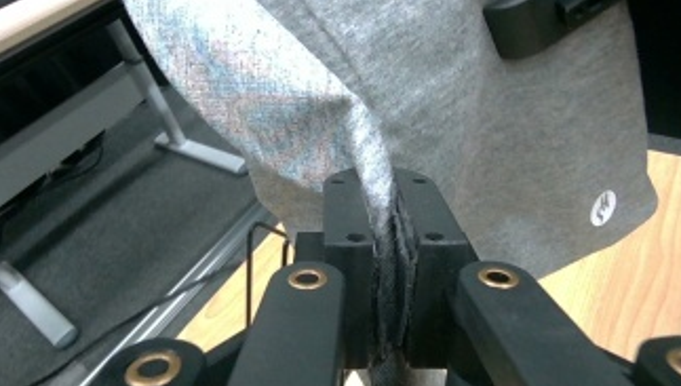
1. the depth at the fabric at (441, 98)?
About 16.1 cm.
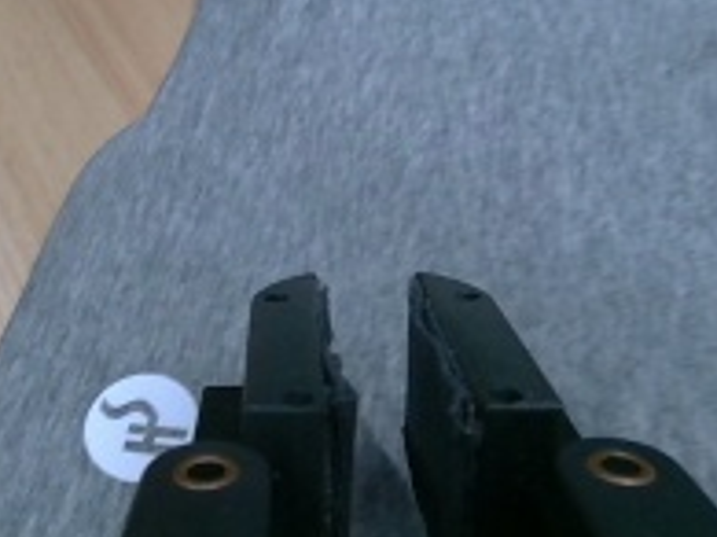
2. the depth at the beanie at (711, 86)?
About 15.4 cm.
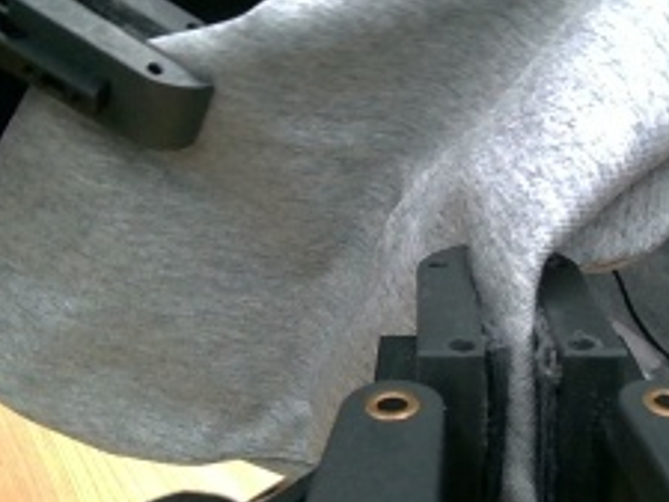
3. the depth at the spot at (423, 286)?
About 9.1 cm.
